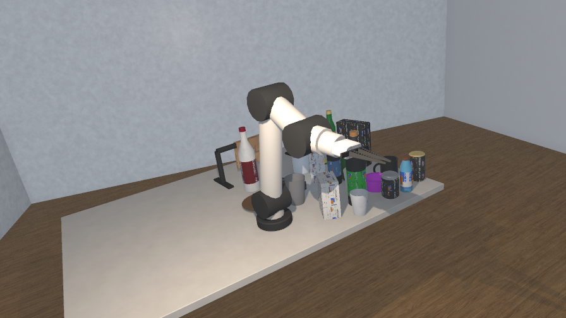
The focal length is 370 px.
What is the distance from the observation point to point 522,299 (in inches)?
80.90

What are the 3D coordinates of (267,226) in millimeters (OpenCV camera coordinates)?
(-57, 250, 1360)

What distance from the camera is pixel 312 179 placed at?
171.5cm

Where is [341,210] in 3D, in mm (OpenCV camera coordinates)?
(229, 202, 1446)

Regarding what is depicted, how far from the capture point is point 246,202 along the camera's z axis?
1.584 m

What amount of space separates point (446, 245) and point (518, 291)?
54.2 centimetres

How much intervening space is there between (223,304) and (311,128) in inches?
66.06

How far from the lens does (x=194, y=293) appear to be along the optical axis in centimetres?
110.0

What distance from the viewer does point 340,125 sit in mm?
1823

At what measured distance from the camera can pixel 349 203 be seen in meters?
1.477

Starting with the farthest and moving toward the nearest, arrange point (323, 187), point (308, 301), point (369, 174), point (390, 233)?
point (390, 233) → point (308, 301) → point (369, 174) → point (323, 187)

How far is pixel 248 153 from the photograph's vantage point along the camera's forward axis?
64.92 inches

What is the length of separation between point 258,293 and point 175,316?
4.595ft

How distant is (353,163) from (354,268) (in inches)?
52.26

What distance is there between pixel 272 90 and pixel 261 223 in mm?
507

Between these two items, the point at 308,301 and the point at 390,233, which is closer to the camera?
the point at 308,301

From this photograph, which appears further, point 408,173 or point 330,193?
point 408,173

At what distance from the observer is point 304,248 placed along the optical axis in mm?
1238

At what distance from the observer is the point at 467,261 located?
240.5 centimetres

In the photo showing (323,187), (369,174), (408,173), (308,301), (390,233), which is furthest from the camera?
(390,233)

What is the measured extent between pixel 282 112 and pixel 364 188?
1.697 feet

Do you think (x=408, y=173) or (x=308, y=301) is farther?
(x=308, y=301)

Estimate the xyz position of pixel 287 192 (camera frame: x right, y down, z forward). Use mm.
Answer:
(15, 126, 1376)
